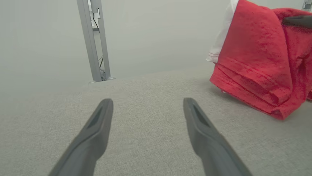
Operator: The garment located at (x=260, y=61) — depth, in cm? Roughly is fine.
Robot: 28 cm
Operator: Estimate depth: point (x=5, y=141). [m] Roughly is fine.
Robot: 0.23 m
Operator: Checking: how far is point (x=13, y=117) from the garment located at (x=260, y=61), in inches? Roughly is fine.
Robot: 16 in
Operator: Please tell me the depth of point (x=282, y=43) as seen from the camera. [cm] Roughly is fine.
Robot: 26 cm
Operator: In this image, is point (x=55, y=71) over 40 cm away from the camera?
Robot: yes
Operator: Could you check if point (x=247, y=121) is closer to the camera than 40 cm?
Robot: yes
